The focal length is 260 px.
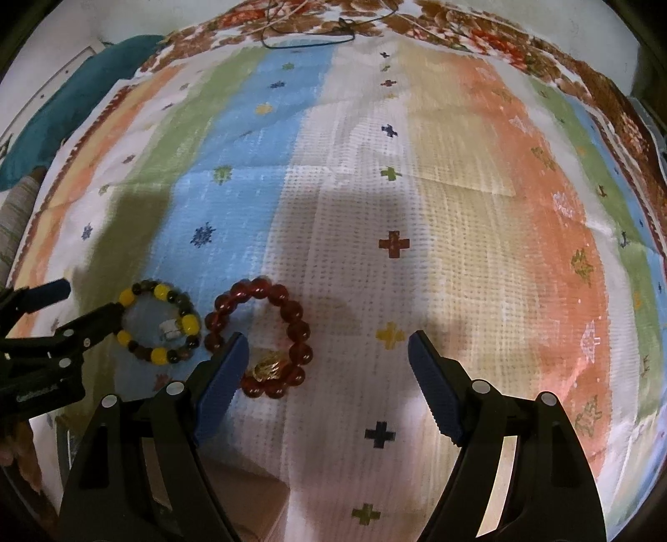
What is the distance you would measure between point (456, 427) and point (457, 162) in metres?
0.204

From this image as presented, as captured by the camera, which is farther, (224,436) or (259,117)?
(259,117)

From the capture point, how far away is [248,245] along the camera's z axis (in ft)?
0.561

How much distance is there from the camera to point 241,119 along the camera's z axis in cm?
23.6

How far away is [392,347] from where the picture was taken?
5.46 inches

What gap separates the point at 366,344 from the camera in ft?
0.461

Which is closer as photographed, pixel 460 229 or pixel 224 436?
pixel 224 436

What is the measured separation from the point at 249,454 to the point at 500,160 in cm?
31.3

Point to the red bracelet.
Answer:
(261, 335)

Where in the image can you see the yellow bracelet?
[160,321]

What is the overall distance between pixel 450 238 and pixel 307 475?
175 millimetres

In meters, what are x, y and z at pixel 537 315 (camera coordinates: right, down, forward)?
(0.146, 0.031, 0.139)

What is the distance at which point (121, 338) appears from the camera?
5.60 inches

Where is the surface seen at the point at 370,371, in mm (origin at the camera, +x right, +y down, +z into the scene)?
(21, 55, 134)

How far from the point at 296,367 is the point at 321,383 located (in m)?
0.017

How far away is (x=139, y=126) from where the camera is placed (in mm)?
266

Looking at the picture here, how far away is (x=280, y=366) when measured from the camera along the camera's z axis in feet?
0.442

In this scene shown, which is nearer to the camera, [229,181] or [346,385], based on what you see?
[346,385]

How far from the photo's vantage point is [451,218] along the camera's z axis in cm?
16.8
